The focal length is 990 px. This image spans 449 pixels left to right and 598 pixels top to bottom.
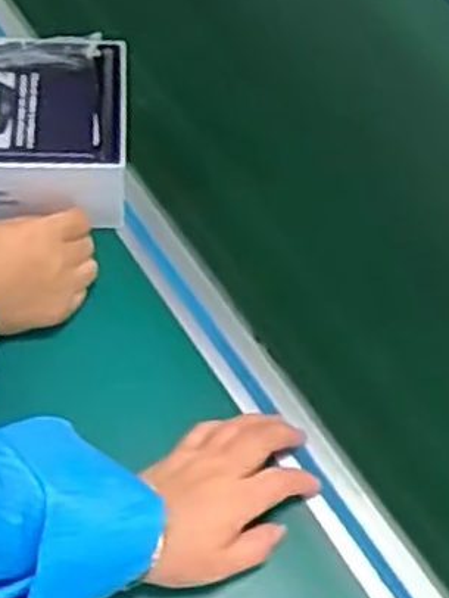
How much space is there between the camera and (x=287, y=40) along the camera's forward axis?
1.165m

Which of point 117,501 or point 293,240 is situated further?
point 293,240

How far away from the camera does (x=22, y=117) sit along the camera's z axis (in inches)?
26.61

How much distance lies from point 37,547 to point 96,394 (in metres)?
0.159

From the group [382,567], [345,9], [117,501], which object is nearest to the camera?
[117,501]

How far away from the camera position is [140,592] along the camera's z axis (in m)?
0.593

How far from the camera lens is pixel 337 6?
1.059 meters

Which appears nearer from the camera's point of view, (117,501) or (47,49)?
(117,501)

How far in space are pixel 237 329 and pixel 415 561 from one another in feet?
0.650

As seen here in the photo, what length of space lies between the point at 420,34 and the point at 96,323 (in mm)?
503

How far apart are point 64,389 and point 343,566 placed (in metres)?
0.211

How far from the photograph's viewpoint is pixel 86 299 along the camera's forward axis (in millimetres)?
688

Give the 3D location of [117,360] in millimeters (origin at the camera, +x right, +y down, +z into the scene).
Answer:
(-74, 42, 675)

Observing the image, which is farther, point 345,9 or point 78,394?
point 345,9

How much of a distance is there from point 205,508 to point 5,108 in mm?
304

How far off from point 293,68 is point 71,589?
774mm

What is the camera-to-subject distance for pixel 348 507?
0.659 meters

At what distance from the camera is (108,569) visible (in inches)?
21.43

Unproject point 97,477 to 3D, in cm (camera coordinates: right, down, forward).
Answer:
(-7.1, 10.1, 55.5)

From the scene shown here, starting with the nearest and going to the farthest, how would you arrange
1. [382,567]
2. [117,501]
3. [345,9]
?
[117,501] → [382,567] → [345,9]

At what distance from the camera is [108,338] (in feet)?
2.243

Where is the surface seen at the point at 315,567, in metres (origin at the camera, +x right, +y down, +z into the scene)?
(0.056, 0.167, 0.619)

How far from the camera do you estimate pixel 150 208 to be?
0.739m
